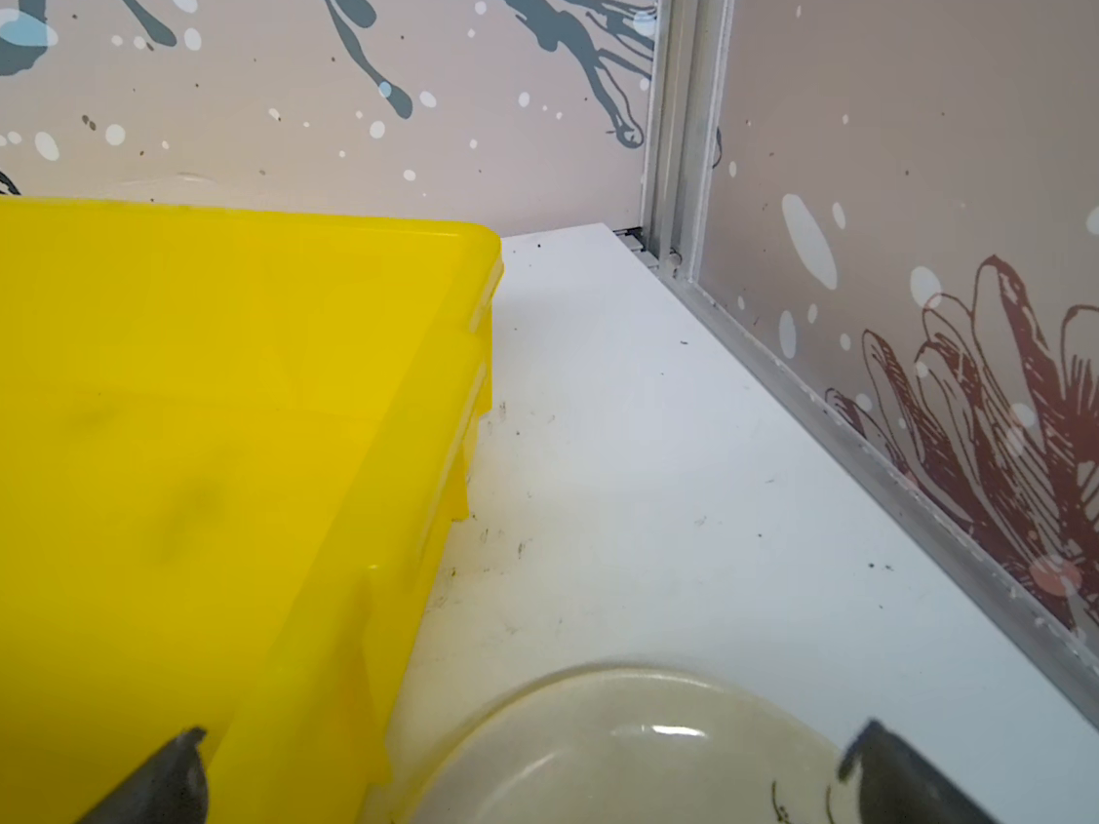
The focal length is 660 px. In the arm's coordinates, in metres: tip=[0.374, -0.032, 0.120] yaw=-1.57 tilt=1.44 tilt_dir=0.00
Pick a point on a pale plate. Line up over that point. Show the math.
Pale plate: at (615, 789)
Going straight down, the gripper lands: below the image
Gap right in the image ~ 0.024 m
Gap up in the image ~ 0.048 m
Image right, in the arm's axes = (cos(yaw), sin(yaw)) = (cos(-1.57), sin(-1.57)) = (0.001, -1.000)
Image up, in the arm's axes = (-sin(yaw), cos(yaw)) = (1.000, 0.001)
Move = gap right * image right + gap up * image up = 0.024 * (0.001, -1.000) + 0.048 * (1.000, 0.001) = (0.048, -0.024) m
New position = tip + move = (0.374, -0.032) + (0.048, -0.024) = (0.422, -0.056) m
Distance to move = sqrt(0.048**2 + (-0.024)**2) = 0.054 m
Lined up to begin with (within 0.02 m)? 0.054 >= 0.02, so no
